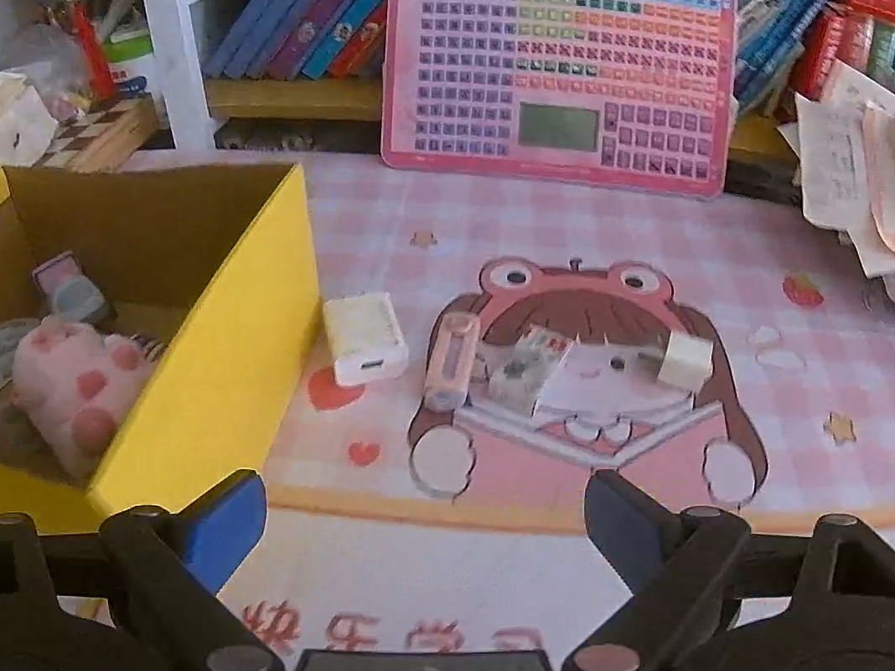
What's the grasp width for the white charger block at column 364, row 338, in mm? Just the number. 43
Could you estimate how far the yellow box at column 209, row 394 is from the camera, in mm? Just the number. 255
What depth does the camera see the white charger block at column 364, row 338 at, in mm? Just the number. 365
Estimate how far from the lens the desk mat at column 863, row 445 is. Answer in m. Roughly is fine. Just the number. 0.32
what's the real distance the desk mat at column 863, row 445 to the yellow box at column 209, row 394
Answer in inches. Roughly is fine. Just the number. 15
